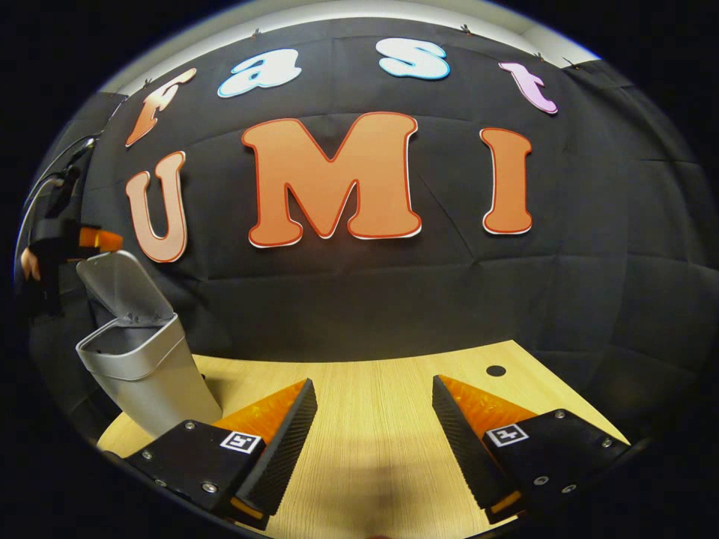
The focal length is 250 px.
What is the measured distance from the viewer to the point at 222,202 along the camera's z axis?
649 millimetres

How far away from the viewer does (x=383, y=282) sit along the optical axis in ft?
2.47

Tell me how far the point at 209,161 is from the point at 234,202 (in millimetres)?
201

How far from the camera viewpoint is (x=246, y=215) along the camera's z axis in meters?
0.67

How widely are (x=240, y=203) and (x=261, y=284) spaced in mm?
301

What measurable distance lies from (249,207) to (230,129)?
323 millimetres

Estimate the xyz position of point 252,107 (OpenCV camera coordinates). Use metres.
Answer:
(-0.346, -0.589, 0.544)

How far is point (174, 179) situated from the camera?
23.82 inches

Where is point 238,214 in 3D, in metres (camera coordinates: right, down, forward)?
(-0.374, -0.195, 0.664)

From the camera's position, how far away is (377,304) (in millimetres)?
778

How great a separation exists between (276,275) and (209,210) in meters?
0.34

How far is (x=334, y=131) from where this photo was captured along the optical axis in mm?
599

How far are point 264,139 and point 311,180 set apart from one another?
0.716 ft

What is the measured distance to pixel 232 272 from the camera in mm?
721

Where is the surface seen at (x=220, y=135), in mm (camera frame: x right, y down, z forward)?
(-452, -496, 568)

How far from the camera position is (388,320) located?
2.630 feet

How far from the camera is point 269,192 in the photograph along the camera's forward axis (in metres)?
0.64

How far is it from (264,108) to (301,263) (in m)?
0.59
